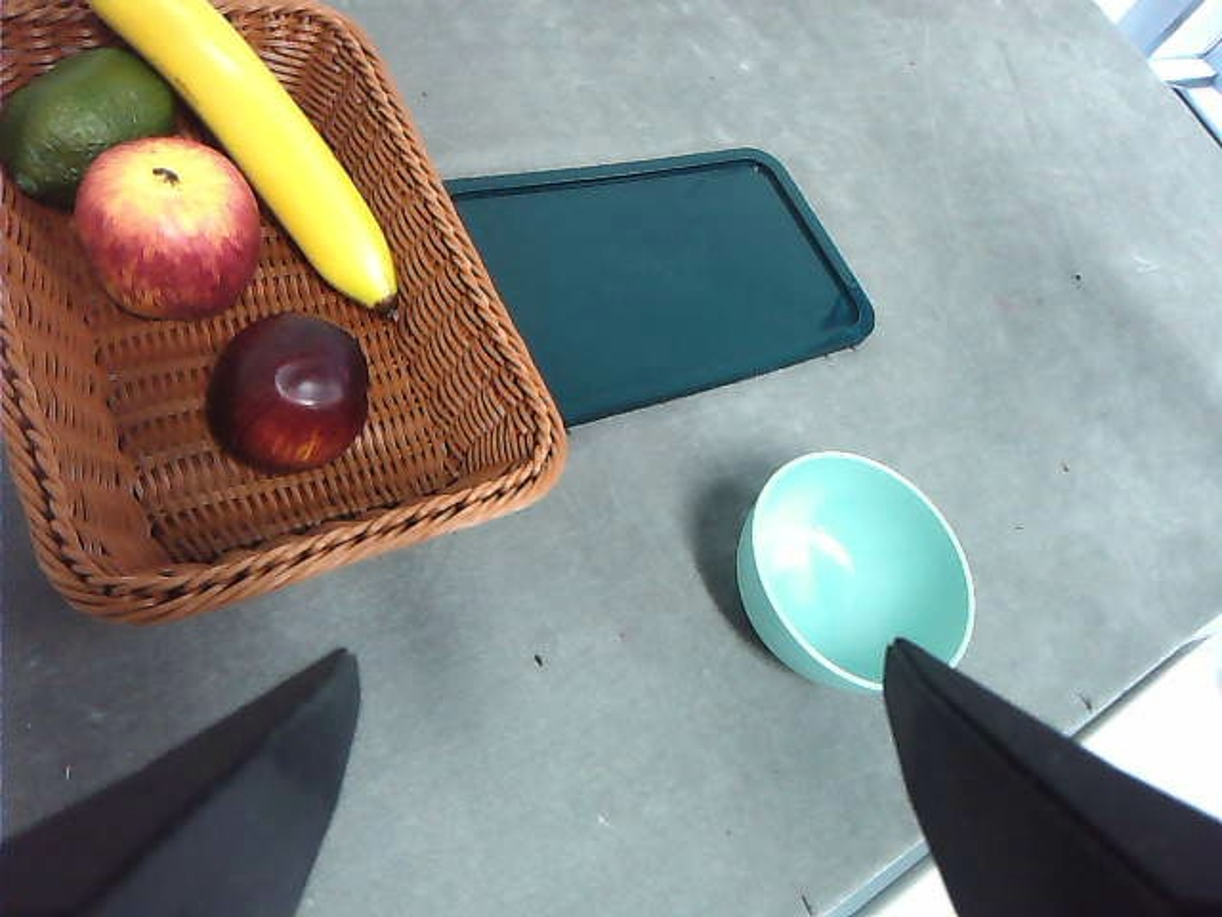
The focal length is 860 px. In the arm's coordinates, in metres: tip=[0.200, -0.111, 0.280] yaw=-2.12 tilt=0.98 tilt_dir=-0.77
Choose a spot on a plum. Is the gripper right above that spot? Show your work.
Plum: at (287, 392)
Spot straight below the gripper: (421, 901)
Error right in the picture ≈ -0.081 m
Error up in the picture ≈ 0.163 m
Picture right, in the arm's axes = (cos(yaw), sin(yaw)) = (cos(-2.12), sin(-2.12)) = (-0.522, -0.853)
Picture up, in the arm's axes = (-sin(yaw), cos(yaw)) = (0.853, -0.522)
Move = error right * picture right + error up * picture up = -0.081 * (-0.522, -0.853) + 0.163 * (0.853, -0.522) = (0.181, -0.016) m
Target = tip + move = (0.200, -0.111) + (0.181, -0.016) = (0.381, -0.127) m
Length of the move = sqrt(0.181^2 + (-0.016)^2) = 0.182 m
Lined up (within 0.02 m)? 0.182 >= 0.02, so no
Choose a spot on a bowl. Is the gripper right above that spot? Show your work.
Bowl: at (858, 568)
Spot straight below the gripper: (421, 901)
Error right in the picture ≈ 0.211 m
Error up in the picture ≈ 0.165 m
Picture right, in the arm's axes = (cos(yaw), sin(yaw)) = (cos(-2.12), sin(-2.12)) = (-0.522, -0.853)
Picture up, in the arm's axes = (-sin(yaw), cos(yaw)) = (0.853, -0.522)
Move = error right * picture right + error up * picture up = 0.211 * (-0.522, -0.853) + 0.165 * (0.853, -0.522) = (0.031, -0.266) m
Target = tip + move = (0.200, -0.111) + (0.031, -0.266) = (0.231, -0.377) m
Length of the move = sqrt(0.031^2 + (-0.266)^2) = 0.268 m
Lined up (within 0.02 m)? 0.268 >= 0.02, so no
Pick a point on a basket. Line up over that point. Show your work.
Basket: at (487, 461)
Spot straight below the gripper: (421, 901)
Error right in the picture ≈ 0.003 m
Error up in the picture ≈ 0.172 m
Picture right, in the arm's axes = (cos(yaw), sin(yaw)) = (cos(-2.12), sin(-2.12)) = (-0.522, -0.853)
Picture up, in the arm's axes = (-sin(yaw), cos(yaw)) = (0.853, -0.522)
Move = error right * picture right + error up * picture up = 0.003 * (-0.522, -0.853) + 0.172 * (0.853, -0.522) = (0.145, -0.092) m
Target = tip + move = (0.200, -0.111) + (0.145, -0.092) = (0.345, -0.203) m
Length of the move = sqrt(0.145^2 + (-0.092)^2) = 0.172 m
Lined up before the move (within 0.02 m)? 0.172 >= 0.02, so no
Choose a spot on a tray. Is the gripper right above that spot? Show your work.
Tray: at (661, 279)
Spot straight below the gripper: (421, 901)
Error right in the picture ≈ 0.098 m
Error up in the picture ≈ 0.336 m
Picture right, in the arm's axes = (cos(yaw), sin(yaw)) = (cos(-2.12), sin(-2.12)) = (-0.522, -0.853)
Picture up, in the arm's axes = (-sin(yaw), cos(yaw)) = (0.853, -0.522)
Move = error right * picture right + error up * picture up = 0.098 * (-0.522, -0.853) + 0.336 * (0.853, -0.522) = (0.235, -0.259) m
Target = tip + move = (0.200, -0.111) + (0.235, -0.259) = (0.435, -0.370) m
Length of the move = sqrt(0.235^2 + (-0.259)^2) = 0.350 m
Lined up (within 0.02 m)? 0.350 >= 0.02, so no
